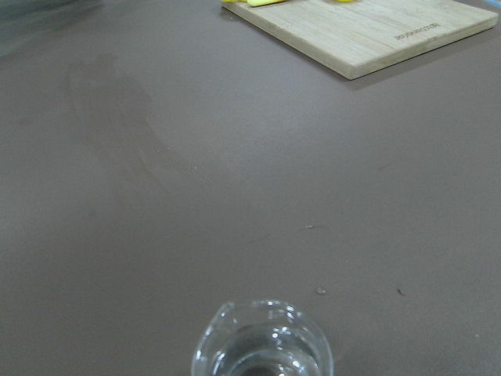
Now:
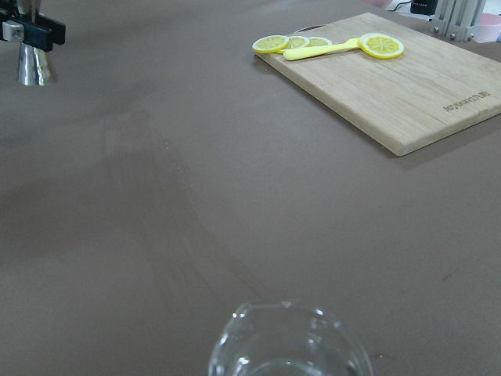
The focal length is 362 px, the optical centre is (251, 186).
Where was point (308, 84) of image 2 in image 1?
[270, 25]
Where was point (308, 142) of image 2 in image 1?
[265, 73]
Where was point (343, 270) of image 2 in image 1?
[287, 167]
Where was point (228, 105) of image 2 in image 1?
[192, 47]
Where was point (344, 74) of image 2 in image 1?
[304, 15]
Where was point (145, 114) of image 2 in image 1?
[111, 57]
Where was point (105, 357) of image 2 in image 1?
[57, 242]
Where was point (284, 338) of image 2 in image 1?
[227, 219]
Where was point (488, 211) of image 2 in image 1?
[428, 118]
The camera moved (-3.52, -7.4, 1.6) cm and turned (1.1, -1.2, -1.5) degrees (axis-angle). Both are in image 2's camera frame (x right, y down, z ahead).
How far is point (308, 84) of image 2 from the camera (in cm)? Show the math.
Same point in image 1: (270, 25)
Lens distortion: small
Without the rotation = (270, 25) rotated by (-1.1, 1.2, 1.5) degrees = (282, 34)
Disparity in y = 34 - 84 = -50 px
Pixels from centre = 34 - 186 = -152 px
Depth = (focal length · move down - pixels from centre · move ahead) / disparity = (362 · (-7.4) - (-152) · 1.6) / (-50) = (-2678.8 - (-243.2)) / (-50) = -2435.6 / (-50) = 48.7 cm
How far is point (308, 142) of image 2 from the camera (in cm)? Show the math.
Same point in image 1: (265, 73)
Lens distortion: small
Without the rotation = (265, 73) rotated by (-1.1, 1.2, 1.5) degrees = (275, 81)
Disparity in y = 81 - 142 = -61 px
Pixels from centre = 81 - 186 = -105 px
Depth = (focal length · move down - pixels from centre · move ahead) / disparity = (362 · (-7.4) - (-105) · 1.6) / (-61) = (-2678.8 - (-168)) / (-61) = -2510.8 / (-61) = 41.2 cm
